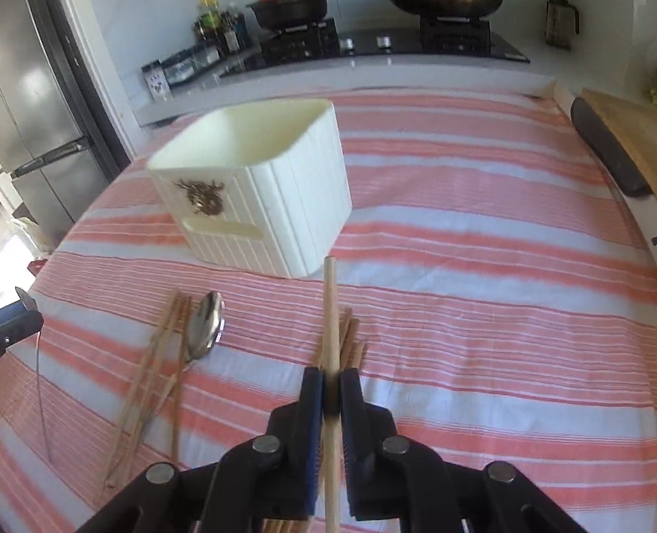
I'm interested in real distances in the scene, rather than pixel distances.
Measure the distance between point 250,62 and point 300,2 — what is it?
221mm

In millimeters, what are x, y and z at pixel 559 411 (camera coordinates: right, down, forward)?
(165, 101, 187)

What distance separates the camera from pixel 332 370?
0.406ft

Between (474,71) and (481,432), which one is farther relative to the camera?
(474,71)

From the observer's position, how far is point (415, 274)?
29.5cm

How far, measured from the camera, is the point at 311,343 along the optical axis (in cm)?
26.9

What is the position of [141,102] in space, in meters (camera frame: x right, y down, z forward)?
(-0.532, -0.478, 0.797)

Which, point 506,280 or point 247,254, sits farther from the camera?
point 247,254

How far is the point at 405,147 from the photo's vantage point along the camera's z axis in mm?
444

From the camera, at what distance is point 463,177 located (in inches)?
14.68

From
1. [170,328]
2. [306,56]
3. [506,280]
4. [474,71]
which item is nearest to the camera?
[506,280]

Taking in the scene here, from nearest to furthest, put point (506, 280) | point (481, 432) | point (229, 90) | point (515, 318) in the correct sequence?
point (481, 432) → point (515, 318) → point (506, 280) → point (229, 90)

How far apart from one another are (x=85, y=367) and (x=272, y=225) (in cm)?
25.6

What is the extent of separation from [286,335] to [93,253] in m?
0.357

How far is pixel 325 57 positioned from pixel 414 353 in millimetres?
715

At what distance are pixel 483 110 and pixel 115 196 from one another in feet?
2.191

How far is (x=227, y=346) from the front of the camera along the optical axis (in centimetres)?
28.1

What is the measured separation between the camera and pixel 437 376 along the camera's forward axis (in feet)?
0.751

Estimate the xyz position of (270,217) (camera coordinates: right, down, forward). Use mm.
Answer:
(-45, -38, 263)

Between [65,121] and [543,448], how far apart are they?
1.267m

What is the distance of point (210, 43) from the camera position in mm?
909

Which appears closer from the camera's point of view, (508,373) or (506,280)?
(508,373)

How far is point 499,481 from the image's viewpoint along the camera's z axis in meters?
0.054
